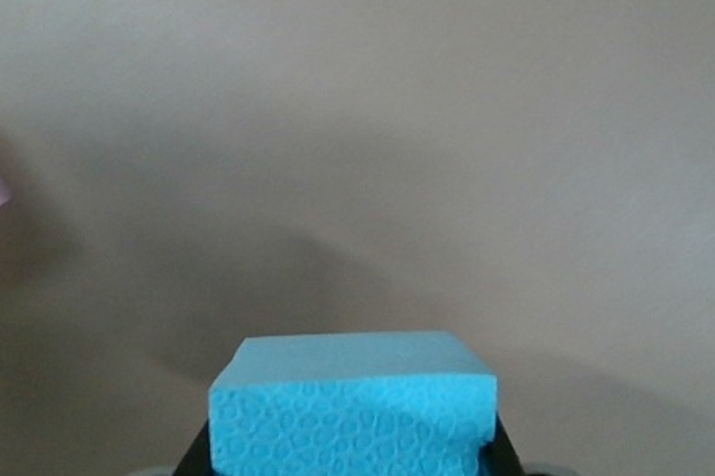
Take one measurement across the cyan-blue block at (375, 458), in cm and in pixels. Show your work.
Real size ≈ 5.2 cm
Opposite edges: (212, 458), (478, 458)
Size in pixels = 478 − 212 = 266 px
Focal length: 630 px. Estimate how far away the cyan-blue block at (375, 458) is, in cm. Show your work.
Depth = focal length × real size / size in pixels = 630 × 5.2 / 266 = 12.3 cm
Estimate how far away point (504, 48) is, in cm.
26.3
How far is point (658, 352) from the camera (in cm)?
25.6
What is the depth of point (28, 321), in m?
0.289
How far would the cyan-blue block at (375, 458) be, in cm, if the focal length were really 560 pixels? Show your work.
Depth = focal length × real size / size in pixels = 560 × 5.2 / 266 = 10.9 cm
